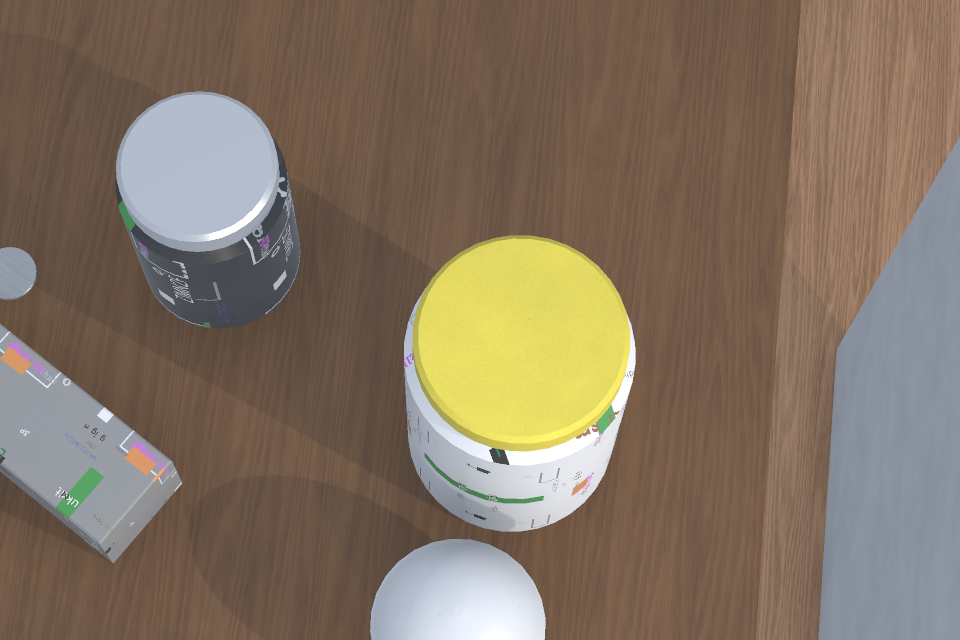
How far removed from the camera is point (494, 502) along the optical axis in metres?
0.858

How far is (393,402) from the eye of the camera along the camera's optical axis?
92.5 cm

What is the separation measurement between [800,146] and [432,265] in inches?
42.74

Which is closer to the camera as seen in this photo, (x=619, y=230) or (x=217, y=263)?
(x=217, y=263)

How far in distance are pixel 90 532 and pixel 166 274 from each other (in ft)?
0.337

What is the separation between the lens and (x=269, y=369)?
92.8 centimetres

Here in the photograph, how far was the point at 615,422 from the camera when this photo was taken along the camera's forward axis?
815 millimetres

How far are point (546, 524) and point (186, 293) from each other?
0.169m

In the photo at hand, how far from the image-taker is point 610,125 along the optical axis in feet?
3.159

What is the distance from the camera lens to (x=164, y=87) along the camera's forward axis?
96.5cm

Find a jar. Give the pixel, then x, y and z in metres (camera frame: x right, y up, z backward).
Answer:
[516, 381], at (0.013, -0.021, -0.787)

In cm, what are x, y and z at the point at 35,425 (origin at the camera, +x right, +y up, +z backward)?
(-17.2, -4.1, -88.0)

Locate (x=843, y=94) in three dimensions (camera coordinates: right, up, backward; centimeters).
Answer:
(31.9, 19.8, -199.4)

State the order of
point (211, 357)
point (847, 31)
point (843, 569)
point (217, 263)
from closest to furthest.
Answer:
point (217, 263), point (211, 357), point (843, 569), point (847, 31)

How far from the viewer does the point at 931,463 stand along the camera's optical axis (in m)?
1.443

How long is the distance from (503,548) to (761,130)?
8.31 inches

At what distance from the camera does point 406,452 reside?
3.015 feet
